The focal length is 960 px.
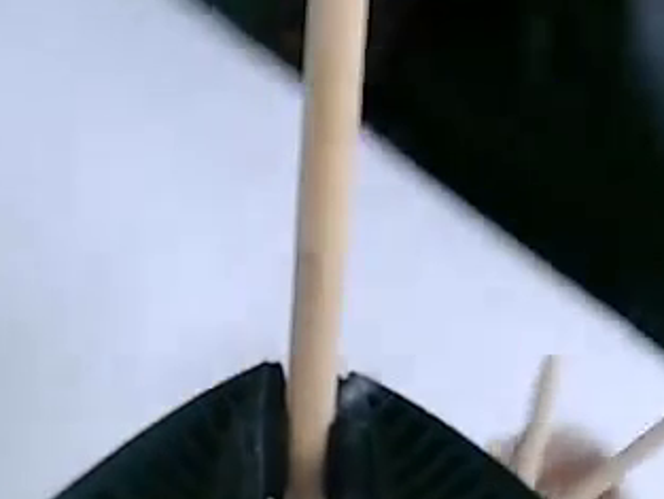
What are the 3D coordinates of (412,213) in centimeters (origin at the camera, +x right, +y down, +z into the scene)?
(4.2, -1.9, 49.9)

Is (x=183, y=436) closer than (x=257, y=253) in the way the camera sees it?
Yes

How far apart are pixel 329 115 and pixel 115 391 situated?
31.2 cm

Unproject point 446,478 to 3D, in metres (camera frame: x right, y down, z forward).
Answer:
(0.013, 0.026, 0.110)

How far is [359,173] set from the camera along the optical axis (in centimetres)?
50.9

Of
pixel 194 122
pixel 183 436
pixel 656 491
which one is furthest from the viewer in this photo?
pixel 194 122

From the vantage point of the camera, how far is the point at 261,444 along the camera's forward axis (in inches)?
4.86

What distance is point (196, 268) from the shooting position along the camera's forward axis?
1.491 feet

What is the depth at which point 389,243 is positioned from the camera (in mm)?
485

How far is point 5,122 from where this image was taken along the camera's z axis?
0.488m

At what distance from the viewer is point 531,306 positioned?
477 mm

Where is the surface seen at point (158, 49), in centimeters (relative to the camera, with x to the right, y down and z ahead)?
(-9.7, -11.1, 53.7)

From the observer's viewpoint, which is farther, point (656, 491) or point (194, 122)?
point (194, 122)

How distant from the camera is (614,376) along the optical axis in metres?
0.460

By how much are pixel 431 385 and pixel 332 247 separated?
32.2 centimetres

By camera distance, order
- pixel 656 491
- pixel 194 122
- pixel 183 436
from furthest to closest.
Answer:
pixel 194 122 > pixel 656 491 > pixel 183 436

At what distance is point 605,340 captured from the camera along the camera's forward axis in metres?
0.471

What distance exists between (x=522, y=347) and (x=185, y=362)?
16.0 cm

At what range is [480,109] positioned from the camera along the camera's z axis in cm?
72.9

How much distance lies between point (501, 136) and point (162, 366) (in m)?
0.386

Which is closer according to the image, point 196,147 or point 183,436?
point 183,436

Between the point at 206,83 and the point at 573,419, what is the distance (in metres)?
0.261

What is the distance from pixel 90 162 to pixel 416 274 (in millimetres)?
173
